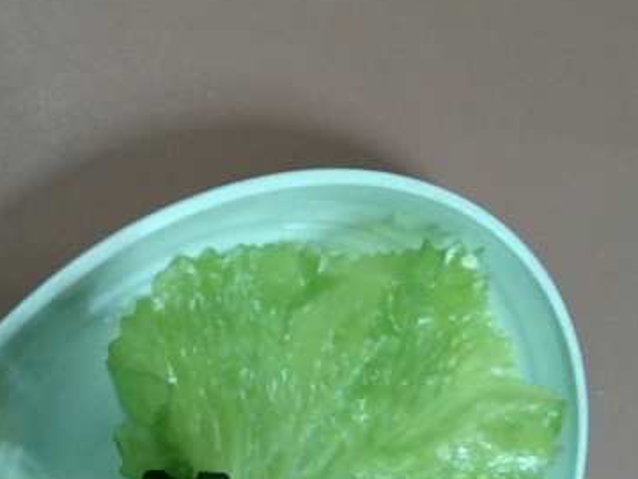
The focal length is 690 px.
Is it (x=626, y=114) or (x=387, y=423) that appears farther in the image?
(x=626, y=114)

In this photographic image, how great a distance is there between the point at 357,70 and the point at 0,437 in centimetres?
12.2

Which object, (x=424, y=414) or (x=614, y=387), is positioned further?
(x=614, y=387)

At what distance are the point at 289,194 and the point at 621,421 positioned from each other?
0.609ft

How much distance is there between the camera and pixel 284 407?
0.492 feet

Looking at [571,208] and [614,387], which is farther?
[614,387]

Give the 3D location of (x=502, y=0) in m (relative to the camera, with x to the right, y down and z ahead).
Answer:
(0.050, -0.065, 0.201)

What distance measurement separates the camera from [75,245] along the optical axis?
0.150 meters

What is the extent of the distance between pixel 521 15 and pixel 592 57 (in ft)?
0.106

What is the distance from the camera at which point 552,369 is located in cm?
20.5

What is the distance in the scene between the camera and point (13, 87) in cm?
13.7

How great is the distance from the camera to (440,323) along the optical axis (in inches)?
6.63

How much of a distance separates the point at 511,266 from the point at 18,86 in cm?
12.6

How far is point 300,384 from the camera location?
5.98 inches

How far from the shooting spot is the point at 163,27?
152 millimetres

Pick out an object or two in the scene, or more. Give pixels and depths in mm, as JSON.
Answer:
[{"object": "leaf", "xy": [344, 405], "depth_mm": 156}]

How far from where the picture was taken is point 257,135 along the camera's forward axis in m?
0.169

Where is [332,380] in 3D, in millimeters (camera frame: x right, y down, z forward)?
(3, 32, 155)
